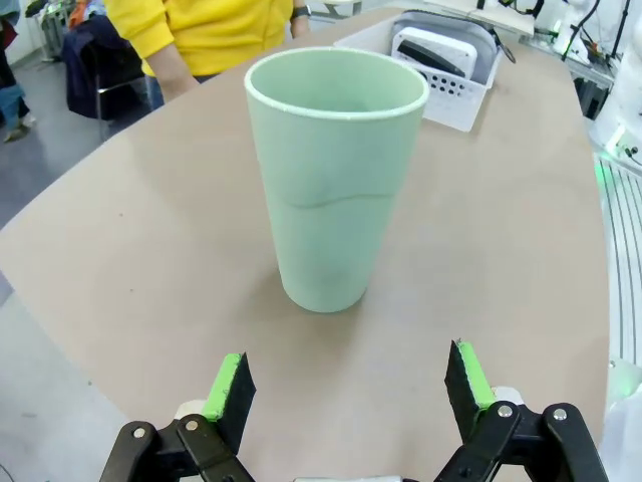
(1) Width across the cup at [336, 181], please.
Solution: That'd be about 7.2 cm.
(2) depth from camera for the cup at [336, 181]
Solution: The cup at [336, 181] sits about 15.5 cm away.
